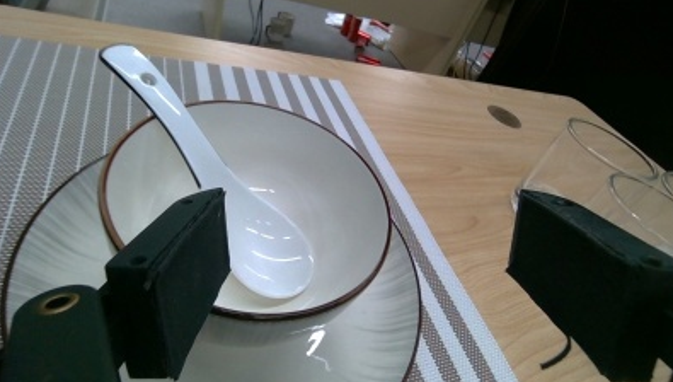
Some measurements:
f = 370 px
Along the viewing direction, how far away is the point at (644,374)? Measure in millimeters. 68
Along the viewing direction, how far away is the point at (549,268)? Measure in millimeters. 84
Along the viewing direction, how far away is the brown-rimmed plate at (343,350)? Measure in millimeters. 188
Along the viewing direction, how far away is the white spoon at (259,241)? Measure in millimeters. 182
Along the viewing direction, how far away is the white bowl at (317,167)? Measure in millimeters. 193
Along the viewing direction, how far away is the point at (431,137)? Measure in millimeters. 379
